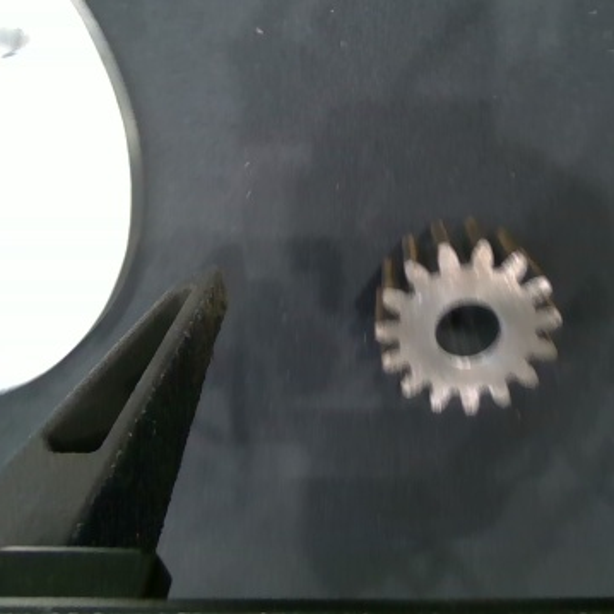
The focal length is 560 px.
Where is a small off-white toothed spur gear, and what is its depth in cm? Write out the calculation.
Location: (481, 288)
Opposite edges: (379, 308), (558, 326)
Apparent size = sqrt((558 - 379)^2 + (326 - 308)^2) = 180 px
True size ≈ 4.1 cm
Depth = focal length * true size / apparent size = 560 * 4.1 / 180 = 12.8 cm
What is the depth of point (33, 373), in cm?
15.1
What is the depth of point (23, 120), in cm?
12.6
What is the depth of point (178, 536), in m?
0.182
